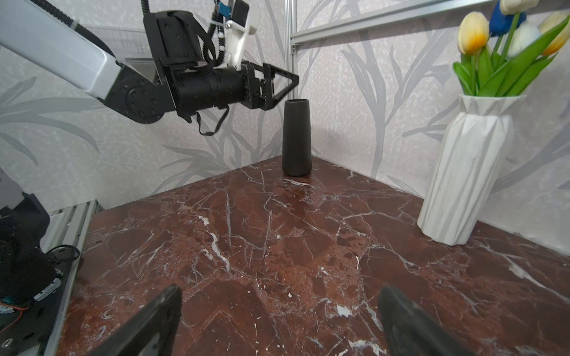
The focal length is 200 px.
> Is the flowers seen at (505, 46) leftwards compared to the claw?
No
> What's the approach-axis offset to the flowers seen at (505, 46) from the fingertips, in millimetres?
Around 243 mm to go.
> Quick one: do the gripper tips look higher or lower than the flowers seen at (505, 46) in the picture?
In the picture, the gripper tips appear lower than the flowers seen at (505, 46).
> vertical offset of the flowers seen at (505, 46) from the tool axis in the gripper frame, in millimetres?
Target offset 115 mm up.
